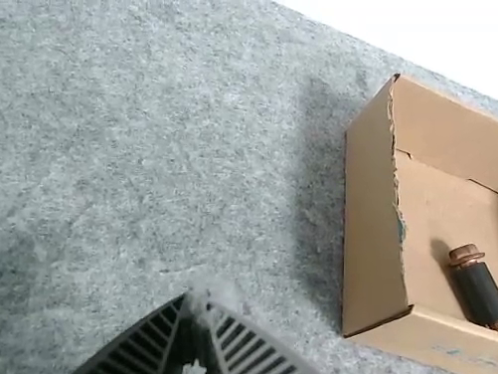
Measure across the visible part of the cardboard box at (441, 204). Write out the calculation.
Real span ≈ 15.6 cm
Edge pixels: (441, 95), (441, 367)
Span in the image = 367 − 95 = 272 px
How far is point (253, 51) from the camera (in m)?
0.306
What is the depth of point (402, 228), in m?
0.208
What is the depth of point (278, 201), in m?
0.255
